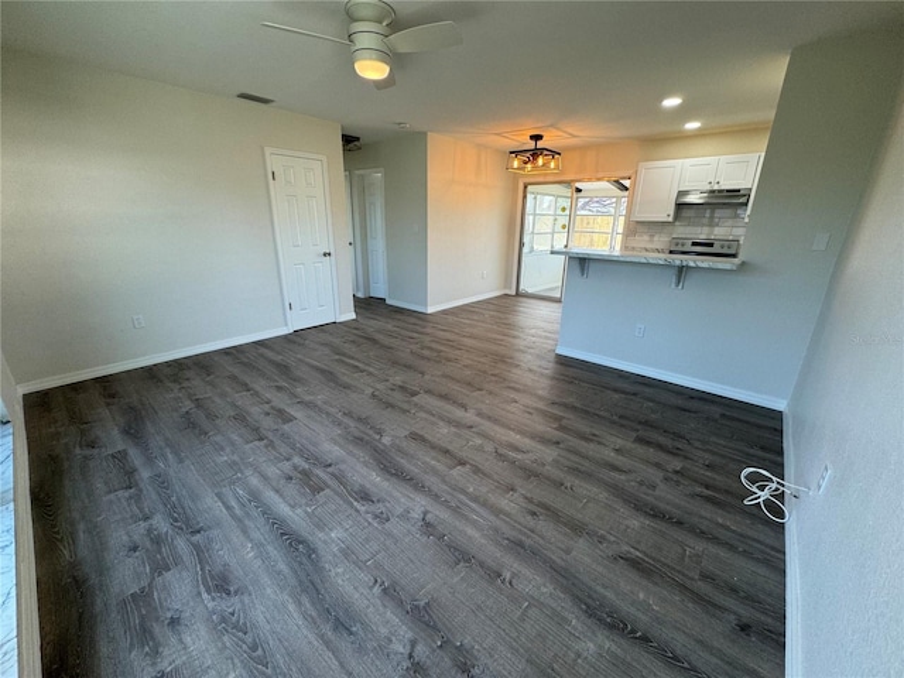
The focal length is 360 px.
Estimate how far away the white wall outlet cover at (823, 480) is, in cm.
143.1
